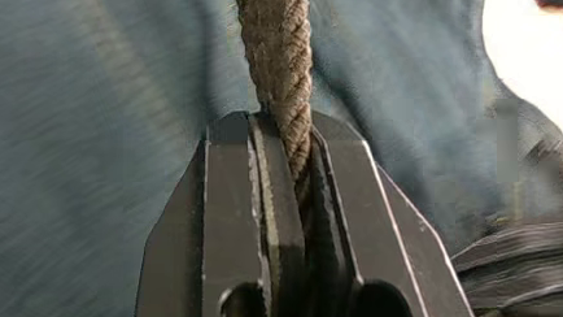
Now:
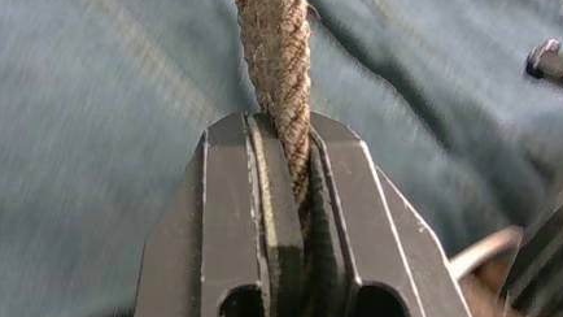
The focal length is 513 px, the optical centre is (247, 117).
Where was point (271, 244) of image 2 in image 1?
on the gripper
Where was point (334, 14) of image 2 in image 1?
hidden
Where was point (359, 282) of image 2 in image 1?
on the gripper
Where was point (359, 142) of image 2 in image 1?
on the gripper
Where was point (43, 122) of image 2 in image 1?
out of view
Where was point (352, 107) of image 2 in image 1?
hidden
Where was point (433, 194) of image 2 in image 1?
hidden
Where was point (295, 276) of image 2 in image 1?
on the gripper
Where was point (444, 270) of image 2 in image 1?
on the gripper
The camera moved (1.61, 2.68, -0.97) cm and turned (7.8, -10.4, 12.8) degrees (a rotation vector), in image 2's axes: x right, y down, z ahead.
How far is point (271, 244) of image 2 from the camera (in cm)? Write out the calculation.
Match in image 1: it moves with the camera, so can't triangulate
Depth by eye ≈ 6.1 cm
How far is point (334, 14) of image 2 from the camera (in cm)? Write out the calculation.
Match in image 1: hidden, so can't triangulate
Depth by eye ≈ 23.8 cm
